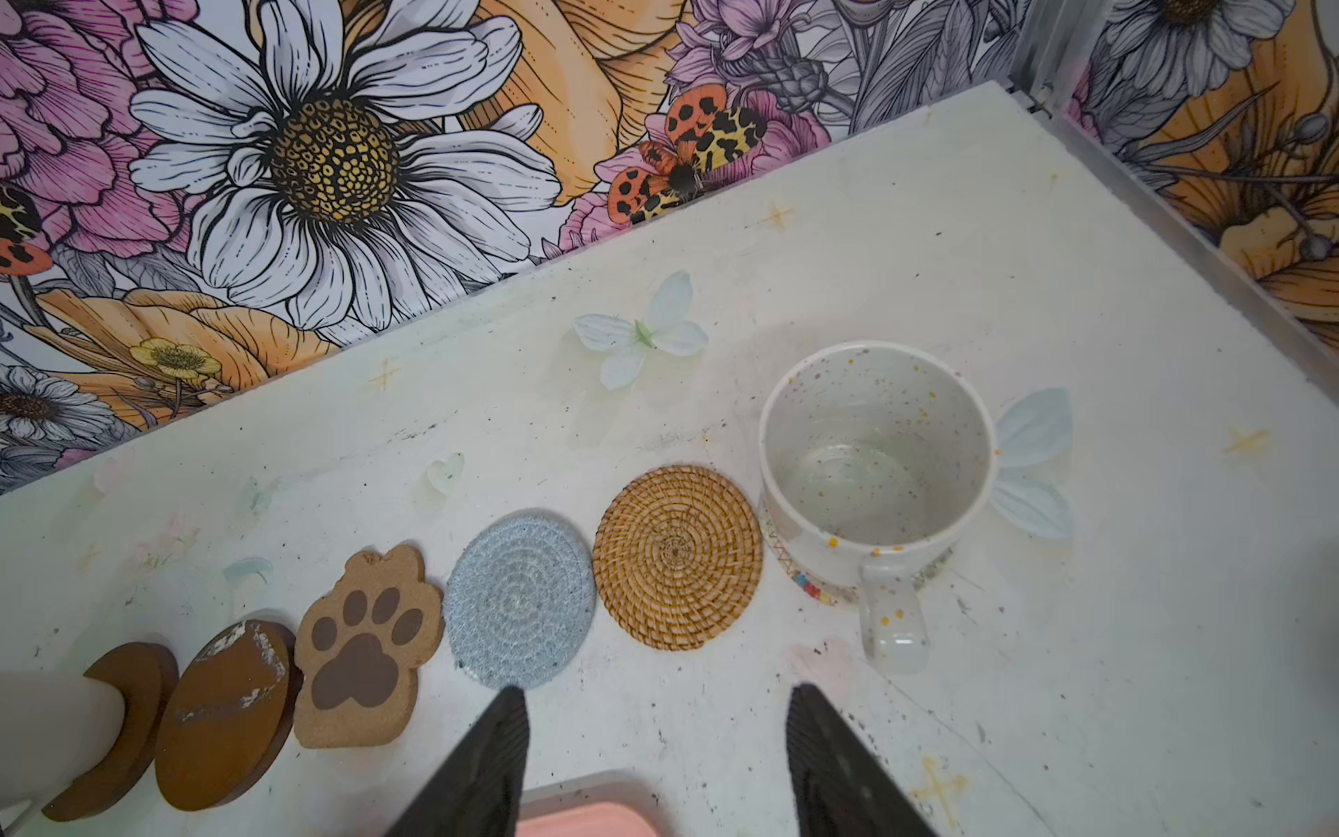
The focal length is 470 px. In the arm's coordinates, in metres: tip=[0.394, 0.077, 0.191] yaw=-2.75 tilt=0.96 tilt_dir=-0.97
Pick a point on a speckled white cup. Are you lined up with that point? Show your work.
Speckled white cup: pixel (877, 464)
Where the gripper would land if lowered vertically: (752, 696)
Error right in the image ≈ 0.081 m
Error up in the image ≈ 0.113 m
Image right, in the arm's axes = (cos(yaw), sin(yaw)) = (cos(-2.75), sin(-2.75)) = (-0.924, -0.382)
Image up, in the arm's axes = (-sin(yaw), cos(yaw)) = (0.382, -0.924)
Move = error right × image right + error up × image up = 0.081 × (-0.924, -0.382) + 0.113 × (0.382, -0.924) = (-0.032, -0.135) m
New position = tip + move = (0.394, 0.077) + (-0.032, -0.135) = (0.362, -0.058) m
Distance to move = √((-0.032)² + (-0.135)²) = 0.139 m
Lined up (within 0.02 m)? 0.139 ≥ 0.02, so no
